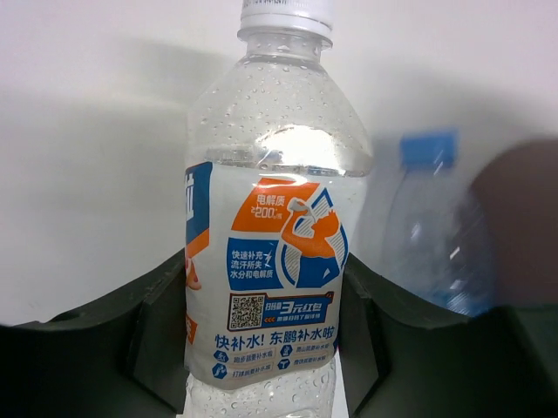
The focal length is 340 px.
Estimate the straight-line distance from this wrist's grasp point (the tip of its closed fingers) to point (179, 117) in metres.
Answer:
0.107

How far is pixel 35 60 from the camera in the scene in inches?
7.29

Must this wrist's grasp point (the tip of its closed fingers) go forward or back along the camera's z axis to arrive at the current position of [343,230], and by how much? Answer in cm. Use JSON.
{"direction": "back", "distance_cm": 4.4}

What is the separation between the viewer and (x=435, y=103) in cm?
23.6

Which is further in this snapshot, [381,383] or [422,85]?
[422,85]

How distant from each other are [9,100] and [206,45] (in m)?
0.112

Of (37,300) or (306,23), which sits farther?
(37,300)

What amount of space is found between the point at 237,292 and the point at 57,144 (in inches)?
6.37

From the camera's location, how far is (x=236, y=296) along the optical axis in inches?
3.80

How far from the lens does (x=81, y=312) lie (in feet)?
0.248

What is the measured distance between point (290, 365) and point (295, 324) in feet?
0.053

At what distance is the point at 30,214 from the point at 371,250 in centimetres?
21.3

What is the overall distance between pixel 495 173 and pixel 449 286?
3.77 inches

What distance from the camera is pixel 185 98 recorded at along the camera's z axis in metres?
0.203

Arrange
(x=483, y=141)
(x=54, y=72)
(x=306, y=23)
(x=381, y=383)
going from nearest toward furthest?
(x=381, y=383)
(x=306, y=23)
(x=54, y=72)
(x=483, y=141)

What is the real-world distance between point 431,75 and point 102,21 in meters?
0.208

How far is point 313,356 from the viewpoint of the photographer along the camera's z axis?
0.111 metres

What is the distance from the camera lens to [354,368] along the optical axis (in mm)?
102

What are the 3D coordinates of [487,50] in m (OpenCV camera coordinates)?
(0.145, -0.113, 0.239)

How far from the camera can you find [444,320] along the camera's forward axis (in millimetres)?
65

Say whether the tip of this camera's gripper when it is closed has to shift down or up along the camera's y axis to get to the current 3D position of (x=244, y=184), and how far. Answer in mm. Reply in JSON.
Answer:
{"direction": "up", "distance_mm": 25}

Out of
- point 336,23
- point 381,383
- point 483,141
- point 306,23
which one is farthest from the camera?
point 483,141

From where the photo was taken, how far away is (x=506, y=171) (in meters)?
0.253

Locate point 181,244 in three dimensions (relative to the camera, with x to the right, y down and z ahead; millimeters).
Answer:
(-63, 22, 214)

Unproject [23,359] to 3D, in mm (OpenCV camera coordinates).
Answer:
(-37, 21, 48)

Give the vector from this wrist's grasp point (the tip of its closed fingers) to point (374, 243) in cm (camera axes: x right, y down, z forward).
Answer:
(7.1, 0.5, 8.9)

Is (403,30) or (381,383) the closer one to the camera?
(381,383)
